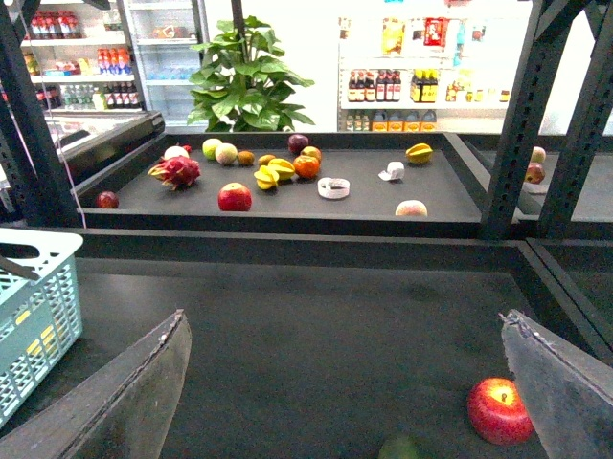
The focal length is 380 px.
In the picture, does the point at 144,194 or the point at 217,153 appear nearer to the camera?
the point at 144,194

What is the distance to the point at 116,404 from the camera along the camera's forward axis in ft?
0.225

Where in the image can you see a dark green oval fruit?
[400, 448]

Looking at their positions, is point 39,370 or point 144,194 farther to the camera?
point 144,194

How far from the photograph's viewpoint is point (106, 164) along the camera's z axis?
1262 mm

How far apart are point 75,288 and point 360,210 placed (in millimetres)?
711

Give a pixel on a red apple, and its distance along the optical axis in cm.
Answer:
[498,409], 48.3 cm

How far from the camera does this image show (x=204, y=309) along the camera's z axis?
2.419 ft

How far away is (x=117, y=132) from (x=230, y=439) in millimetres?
1172

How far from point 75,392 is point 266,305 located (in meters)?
0.686

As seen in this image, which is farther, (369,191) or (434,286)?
(369,191)

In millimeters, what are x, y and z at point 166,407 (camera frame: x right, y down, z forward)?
(-32, 40, 86)

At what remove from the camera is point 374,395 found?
569 millimetres

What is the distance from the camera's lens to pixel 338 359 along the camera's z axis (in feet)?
2.063

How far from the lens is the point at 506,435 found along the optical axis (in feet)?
1.561

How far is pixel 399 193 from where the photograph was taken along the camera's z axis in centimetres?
116.1

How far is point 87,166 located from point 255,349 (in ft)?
2.935

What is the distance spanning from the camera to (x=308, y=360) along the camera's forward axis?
2.055ft

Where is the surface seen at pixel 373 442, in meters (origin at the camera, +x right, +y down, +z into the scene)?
(0.088, 0.279, 0.505)
